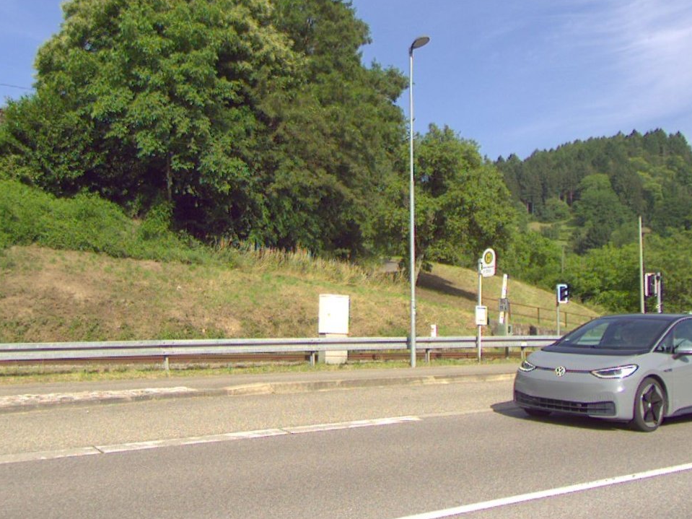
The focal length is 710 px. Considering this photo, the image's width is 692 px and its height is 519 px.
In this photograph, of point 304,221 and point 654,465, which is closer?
point 654,465

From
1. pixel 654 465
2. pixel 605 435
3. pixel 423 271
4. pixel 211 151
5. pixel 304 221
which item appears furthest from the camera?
pixel 423 271

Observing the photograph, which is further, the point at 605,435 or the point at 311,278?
the point at 311,278

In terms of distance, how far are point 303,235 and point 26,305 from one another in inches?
669

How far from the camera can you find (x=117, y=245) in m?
27.6

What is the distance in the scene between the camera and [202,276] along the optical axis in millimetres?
28075

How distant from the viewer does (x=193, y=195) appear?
121 ft

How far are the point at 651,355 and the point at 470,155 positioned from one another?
31.6 metres

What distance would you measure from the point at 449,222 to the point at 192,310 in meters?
18.4

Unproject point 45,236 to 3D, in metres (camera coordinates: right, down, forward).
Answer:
(-11.42, -0.89, 25.68)

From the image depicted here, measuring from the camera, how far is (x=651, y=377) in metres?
10.4

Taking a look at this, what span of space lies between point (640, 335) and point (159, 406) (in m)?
7.90

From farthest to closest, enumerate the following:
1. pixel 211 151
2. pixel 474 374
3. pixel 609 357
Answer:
pixel 211 151, pixel 474 374, pixel 609 357

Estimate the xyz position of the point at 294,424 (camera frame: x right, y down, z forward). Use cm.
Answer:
(-64, 198, 879)

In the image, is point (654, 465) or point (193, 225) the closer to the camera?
point (654, 465)

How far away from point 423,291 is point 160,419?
3271cm

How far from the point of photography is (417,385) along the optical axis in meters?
14.1

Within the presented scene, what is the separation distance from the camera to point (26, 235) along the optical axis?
2529cm

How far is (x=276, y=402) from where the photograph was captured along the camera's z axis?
35.2 ft

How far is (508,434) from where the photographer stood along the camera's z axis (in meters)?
8.90

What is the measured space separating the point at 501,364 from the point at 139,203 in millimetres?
21133

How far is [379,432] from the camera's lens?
8.67 metres

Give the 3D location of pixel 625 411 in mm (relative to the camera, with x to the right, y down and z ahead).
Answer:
(4052, 2173, 11290)
